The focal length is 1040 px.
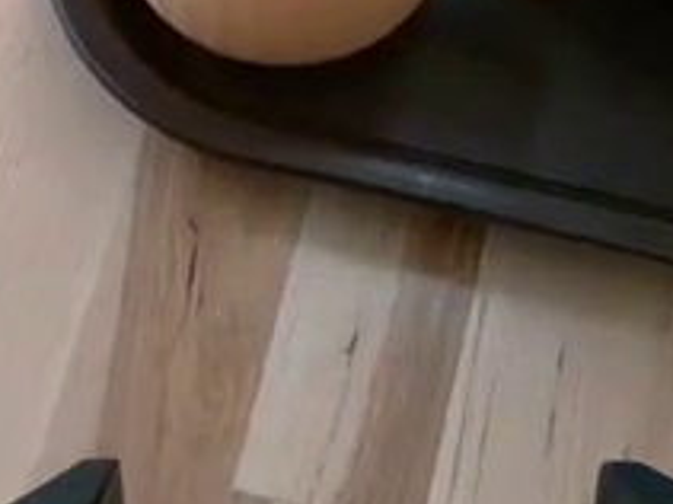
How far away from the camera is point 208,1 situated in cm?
23.4

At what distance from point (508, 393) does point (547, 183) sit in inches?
2.07

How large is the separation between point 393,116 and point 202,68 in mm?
49

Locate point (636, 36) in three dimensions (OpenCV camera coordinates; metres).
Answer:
(0.077, -0.055, 0.277)

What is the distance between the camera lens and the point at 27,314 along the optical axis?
0.24m

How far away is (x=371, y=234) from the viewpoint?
0.839 ft

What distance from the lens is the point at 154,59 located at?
0.833ft

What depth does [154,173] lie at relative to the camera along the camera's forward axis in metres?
0.26

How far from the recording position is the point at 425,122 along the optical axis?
26.3 cm

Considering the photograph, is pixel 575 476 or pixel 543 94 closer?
pixel 575 476

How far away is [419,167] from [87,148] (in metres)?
0.08

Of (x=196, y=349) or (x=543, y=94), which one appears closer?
(x=196, y=349)

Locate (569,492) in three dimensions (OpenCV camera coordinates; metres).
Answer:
(0.054, 0.056, 0.238)

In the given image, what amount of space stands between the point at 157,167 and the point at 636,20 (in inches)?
5.11

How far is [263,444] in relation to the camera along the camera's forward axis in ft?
0.78

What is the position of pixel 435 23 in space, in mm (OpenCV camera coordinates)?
(25, -58, 273)

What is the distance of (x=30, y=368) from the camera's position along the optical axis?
9.37 inches

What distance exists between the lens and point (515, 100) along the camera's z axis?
267mm

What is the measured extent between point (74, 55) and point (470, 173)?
10.5 centimetres
